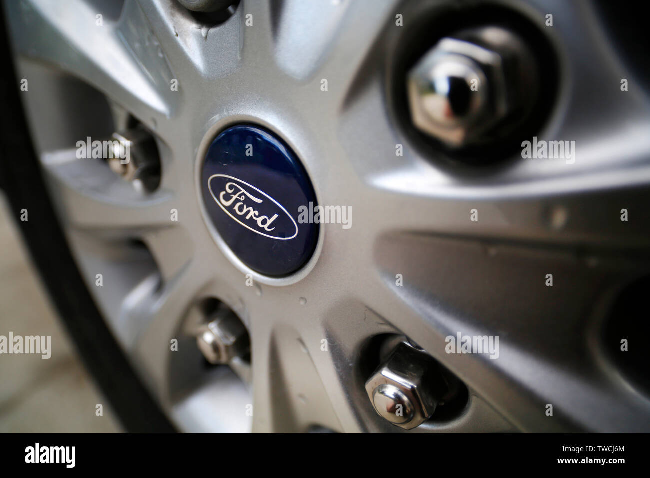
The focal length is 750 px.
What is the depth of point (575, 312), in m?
0.188
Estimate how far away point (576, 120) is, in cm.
17.8
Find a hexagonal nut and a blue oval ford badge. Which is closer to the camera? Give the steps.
Hexagonal nut: at (469, 84), depth: about 18.2 cm
Blue oval ford badge: at (259, 200), depth: about 22.9 cm
Comparison: 18.2 < 22.9
Answer: hexagonal nut
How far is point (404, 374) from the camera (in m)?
0.220
